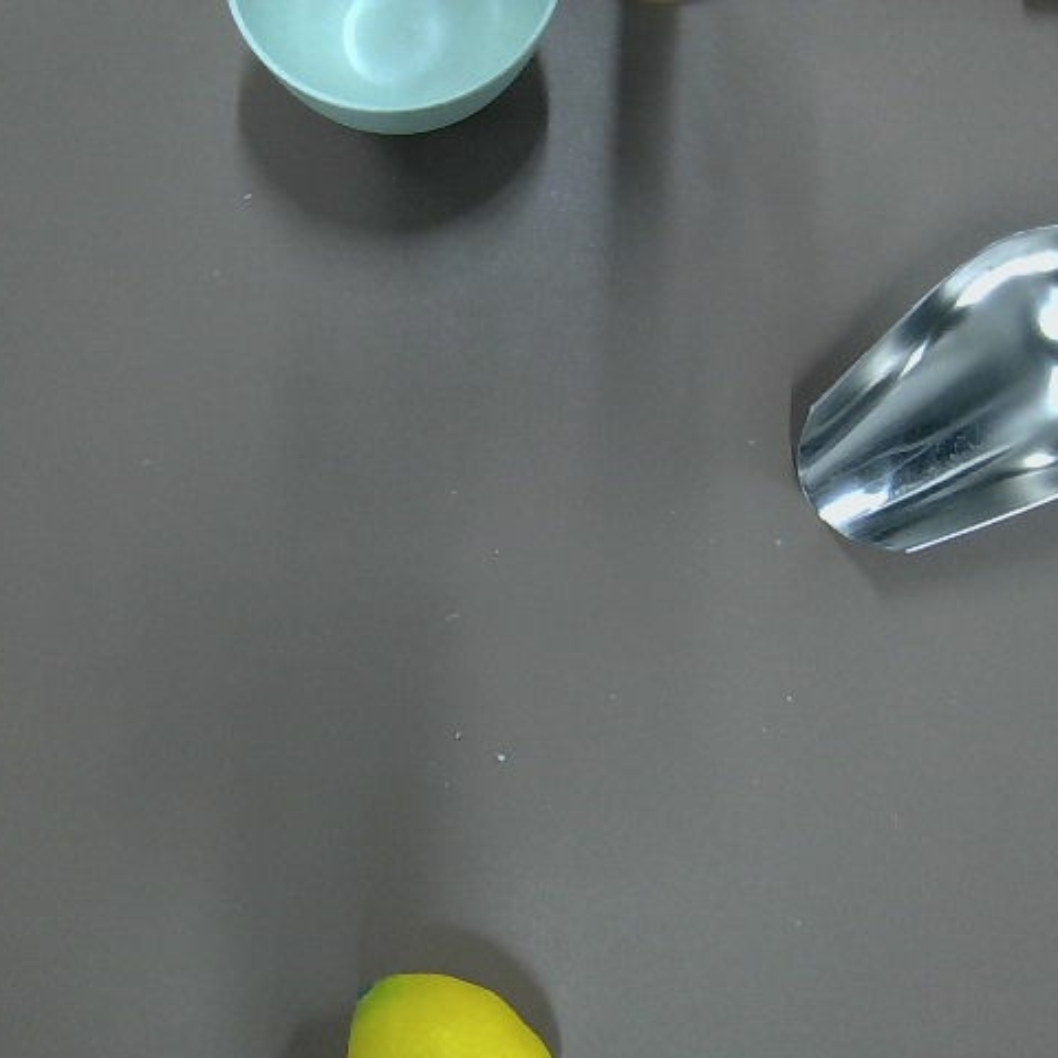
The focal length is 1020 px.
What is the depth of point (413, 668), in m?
0.42
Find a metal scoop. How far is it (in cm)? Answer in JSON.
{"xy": [981, 395], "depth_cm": 39.7}
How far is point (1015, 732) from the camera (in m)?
0.41
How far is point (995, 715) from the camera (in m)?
0.41
